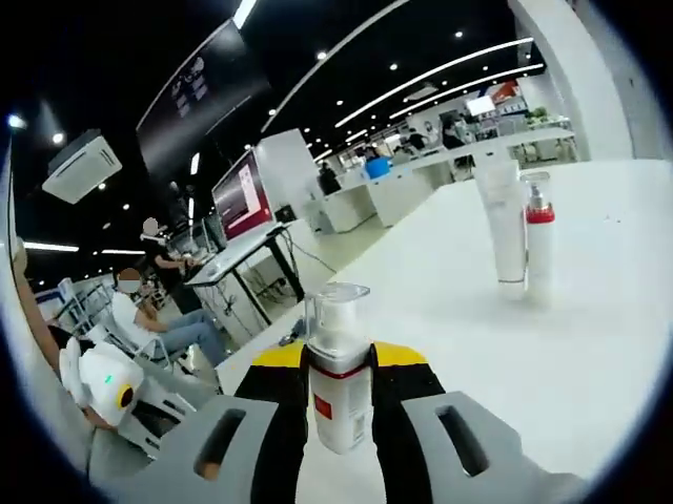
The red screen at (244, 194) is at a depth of 24.9 inches.
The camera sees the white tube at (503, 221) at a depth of 8.0 inches.
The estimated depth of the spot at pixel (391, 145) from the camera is 198.2 inches.
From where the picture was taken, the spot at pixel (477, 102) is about 123.7 inches away.
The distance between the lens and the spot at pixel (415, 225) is 26.8 inches.
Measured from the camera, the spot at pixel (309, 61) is 91.9 inches away.
